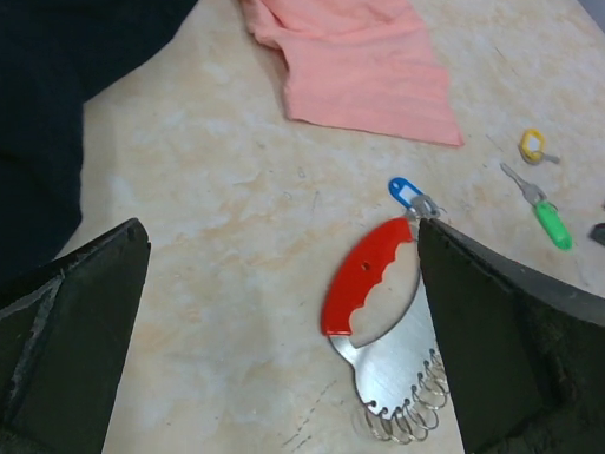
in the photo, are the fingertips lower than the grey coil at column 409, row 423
No.

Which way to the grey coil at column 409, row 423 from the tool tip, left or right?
Compared with the jaws, the grey coil at column 409, row 423 is off to the right.

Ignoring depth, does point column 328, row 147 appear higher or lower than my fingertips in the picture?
In the picture, point column 328, row 147 appears higher than the fingertips.

